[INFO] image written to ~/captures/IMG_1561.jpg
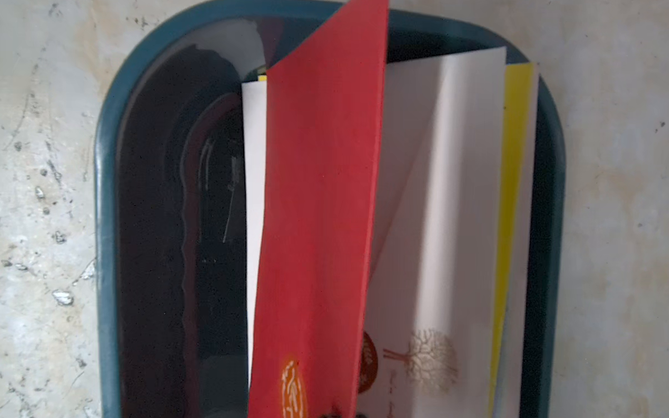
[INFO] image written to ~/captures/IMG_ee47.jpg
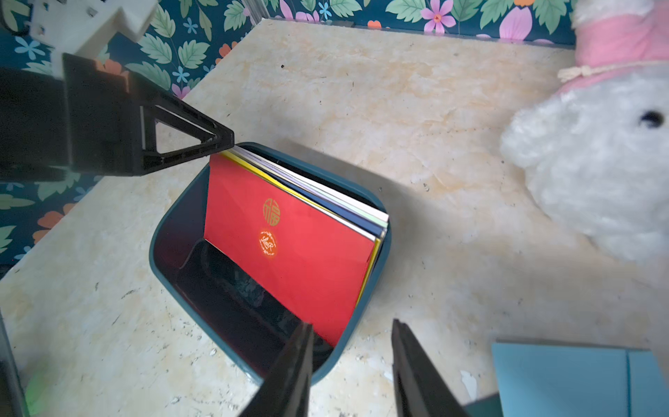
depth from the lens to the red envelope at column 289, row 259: 21.9 cm
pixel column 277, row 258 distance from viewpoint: 22.5 cm
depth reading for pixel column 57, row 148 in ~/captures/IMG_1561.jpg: 16.0 cm
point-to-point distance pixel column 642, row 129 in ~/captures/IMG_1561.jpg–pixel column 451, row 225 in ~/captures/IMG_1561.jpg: 20.5 cm
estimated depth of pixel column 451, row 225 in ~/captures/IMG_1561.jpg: 12.2 cm
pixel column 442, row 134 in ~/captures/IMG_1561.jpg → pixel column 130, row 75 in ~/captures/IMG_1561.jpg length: 9.6 cm
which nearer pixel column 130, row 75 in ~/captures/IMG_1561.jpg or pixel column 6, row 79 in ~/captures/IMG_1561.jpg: pixel column 130, row 75 in ~/captures/IMG_1561.jpg
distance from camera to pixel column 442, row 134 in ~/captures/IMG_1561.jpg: 12.3 cm
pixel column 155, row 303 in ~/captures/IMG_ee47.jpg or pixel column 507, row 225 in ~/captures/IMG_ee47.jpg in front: pixel column 507, row 225 in ~/captures/IMG_ee47.jpg
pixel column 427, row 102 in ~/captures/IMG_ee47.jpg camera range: 33.5 cm
